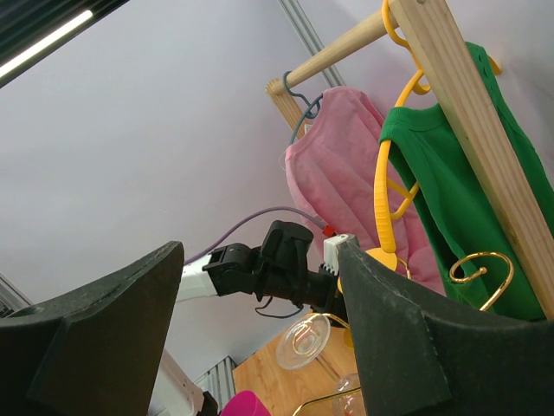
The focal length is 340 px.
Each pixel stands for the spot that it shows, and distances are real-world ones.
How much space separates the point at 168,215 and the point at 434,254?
71.3 cm

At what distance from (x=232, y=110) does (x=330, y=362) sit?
67.7 centimetres

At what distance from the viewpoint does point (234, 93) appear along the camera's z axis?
899 mm

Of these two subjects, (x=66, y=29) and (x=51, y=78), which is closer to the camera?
(x=51, y=78)

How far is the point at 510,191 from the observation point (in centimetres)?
39.2

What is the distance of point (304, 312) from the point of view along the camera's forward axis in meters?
1.029

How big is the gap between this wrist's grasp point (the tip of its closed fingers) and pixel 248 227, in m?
0.832

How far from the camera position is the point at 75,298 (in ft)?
0.276

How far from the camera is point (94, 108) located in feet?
2.732

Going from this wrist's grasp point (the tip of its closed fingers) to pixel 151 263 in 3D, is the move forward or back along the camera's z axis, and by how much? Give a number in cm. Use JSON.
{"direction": "back", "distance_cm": 3.5}

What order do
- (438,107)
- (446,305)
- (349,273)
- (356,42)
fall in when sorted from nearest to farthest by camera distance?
1. (446,305)
2. (349,273)
3. (438,107)
4. (356,42)

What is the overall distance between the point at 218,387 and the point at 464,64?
951mm

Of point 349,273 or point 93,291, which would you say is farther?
point 349,273

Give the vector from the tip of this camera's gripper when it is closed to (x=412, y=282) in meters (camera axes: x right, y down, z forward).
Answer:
(0.047, 0.003, -0.051)

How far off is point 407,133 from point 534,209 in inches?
8.45

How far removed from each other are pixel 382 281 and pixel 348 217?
2.055ft

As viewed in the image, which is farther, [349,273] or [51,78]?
[51,78]

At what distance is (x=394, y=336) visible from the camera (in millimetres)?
82

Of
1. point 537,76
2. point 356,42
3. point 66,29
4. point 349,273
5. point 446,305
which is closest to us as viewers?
point 446,305

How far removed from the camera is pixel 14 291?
86.3cm

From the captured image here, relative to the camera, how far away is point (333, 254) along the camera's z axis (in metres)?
0.569

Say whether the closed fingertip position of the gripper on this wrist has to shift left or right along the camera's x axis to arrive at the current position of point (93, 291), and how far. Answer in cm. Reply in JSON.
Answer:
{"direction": "left", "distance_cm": 4.2}

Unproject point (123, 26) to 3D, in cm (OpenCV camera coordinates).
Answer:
(-36.8, -43.7, 81.3)

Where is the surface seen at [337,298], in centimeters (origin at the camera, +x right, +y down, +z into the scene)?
(10.5, 15.5, 56.1)

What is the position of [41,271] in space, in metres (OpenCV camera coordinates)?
(-0.609, 0.172, 0.873)

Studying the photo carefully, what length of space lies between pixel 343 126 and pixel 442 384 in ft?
2.543

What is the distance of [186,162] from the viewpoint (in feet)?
2.969
